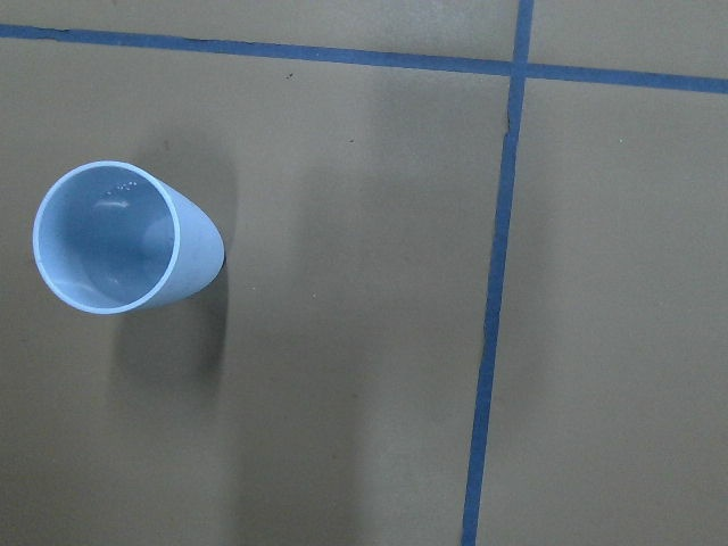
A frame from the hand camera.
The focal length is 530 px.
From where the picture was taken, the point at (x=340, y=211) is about 0.365 m away.
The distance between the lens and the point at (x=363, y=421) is 0.358 m.
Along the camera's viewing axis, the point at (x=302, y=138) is 0.369 m out.
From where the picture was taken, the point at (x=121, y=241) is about 0.334 m away.
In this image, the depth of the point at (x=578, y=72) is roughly 0.358 m.
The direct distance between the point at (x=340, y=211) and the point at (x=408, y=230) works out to 0.049 m.
